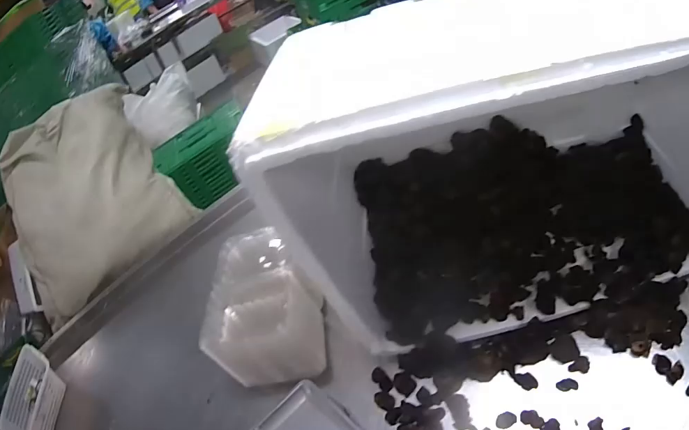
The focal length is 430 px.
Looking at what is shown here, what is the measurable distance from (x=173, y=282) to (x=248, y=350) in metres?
0.509

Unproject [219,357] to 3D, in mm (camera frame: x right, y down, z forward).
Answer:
(-216, 235, 661)

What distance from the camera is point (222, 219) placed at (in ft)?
3.755

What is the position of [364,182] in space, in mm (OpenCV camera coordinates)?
(35, -58, 766)

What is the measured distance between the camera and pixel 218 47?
3784 mm

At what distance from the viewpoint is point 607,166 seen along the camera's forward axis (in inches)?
25.58

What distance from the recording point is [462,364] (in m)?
0.618

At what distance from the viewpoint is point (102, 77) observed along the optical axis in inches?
83.75

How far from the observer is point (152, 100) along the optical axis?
234.8cm

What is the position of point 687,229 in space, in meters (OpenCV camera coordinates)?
(0.524, 0.043, 0.512)

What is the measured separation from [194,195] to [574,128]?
5.947ft

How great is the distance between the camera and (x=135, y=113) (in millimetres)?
2332

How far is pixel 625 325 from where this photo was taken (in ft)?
1.745

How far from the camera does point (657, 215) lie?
0.566 m

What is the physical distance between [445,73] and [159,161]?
6.854 ft
